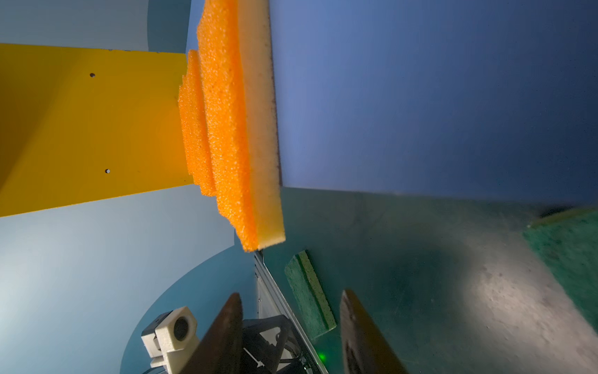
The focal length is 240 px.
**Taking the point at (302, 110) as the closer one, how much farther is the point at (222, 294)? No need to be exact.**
Depth difference is 626 millimeters.

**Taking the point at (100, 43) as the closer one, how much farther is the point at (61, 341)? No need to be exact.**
Depth difference is 147 millimeters.

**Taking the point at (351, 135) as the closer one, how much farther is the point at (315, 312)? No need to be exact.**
Depth difference is 316 millimeters.

